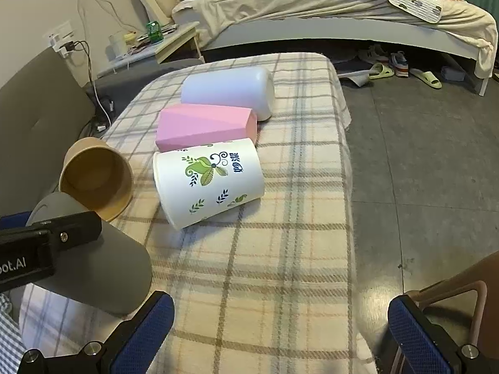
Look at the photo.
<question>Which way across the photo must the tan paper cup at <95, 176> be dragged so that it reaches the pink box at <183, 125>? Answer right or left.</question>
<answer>right</answer>
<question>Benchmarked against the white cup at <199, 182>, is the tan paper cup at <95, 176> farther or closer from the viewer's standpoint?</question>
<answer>farther</answer>
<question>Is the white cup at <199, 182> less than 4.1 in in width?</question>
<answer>yes</answer>
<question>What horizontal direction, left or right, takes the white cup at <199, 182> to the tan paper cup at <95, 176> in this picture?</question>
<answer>left</answer>
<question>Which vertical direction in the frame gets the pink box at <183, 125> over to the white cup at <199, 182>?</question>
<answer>down</answer>
